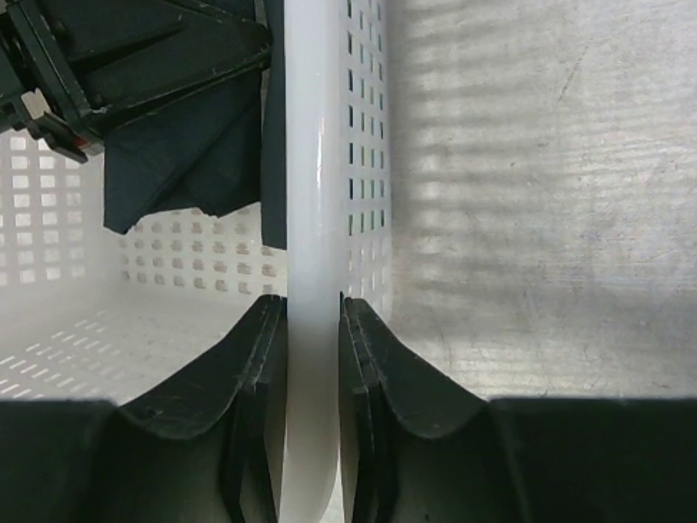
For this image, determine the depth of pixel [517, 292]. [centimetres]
20.5 centimetres.
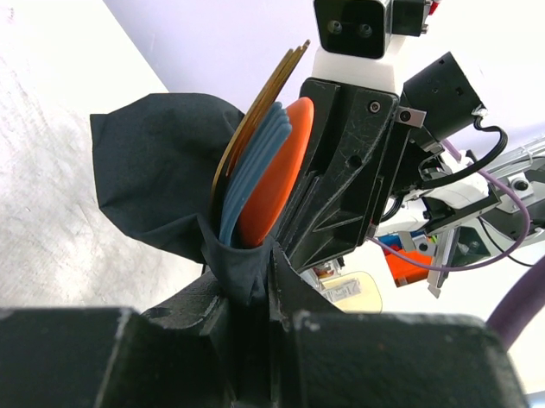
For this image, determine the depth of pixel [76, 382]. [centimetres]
3.0 centimetres.
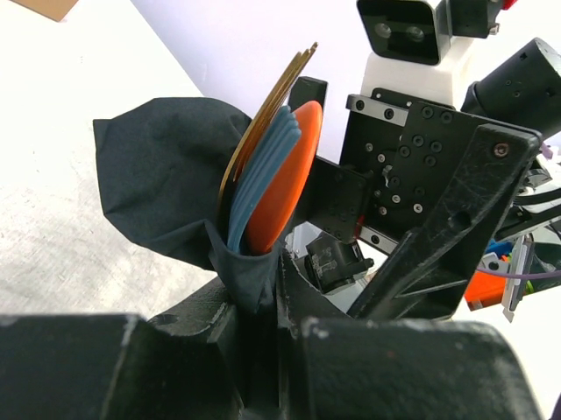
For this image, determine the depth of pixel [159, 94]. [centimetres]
51.9 centimetres.
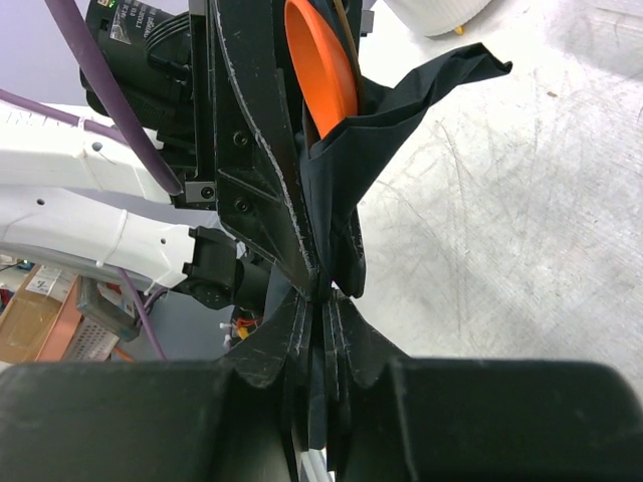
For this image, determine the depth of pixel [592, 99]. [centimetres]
34.5 centimetres.
